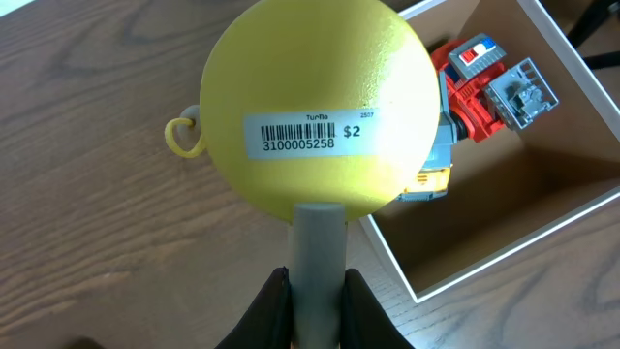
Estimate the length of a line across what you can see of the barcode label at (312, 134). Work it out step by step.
True size ~ 1.1 cm
Endpoints: (311, 112), (313, 156)
Size in the image = sqrt((313 - 311)**2 + (156 - 112)**2) = 44 px
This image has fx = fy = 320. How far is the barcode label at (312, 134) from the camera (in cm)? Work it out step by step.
Depth = focal length * true size / size in the image = 320 * 1.1 / 44 = 8.0 cm
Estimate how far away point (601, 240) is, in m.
0.294
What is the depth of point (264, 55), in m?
0.074
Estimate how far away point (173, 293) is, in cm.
31.0
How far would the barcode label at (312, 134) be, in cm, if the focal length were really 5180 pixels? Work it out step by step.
Depth = focal length * true size / size in the image = 5180 * 1.1 / 44 = 129.5 cm
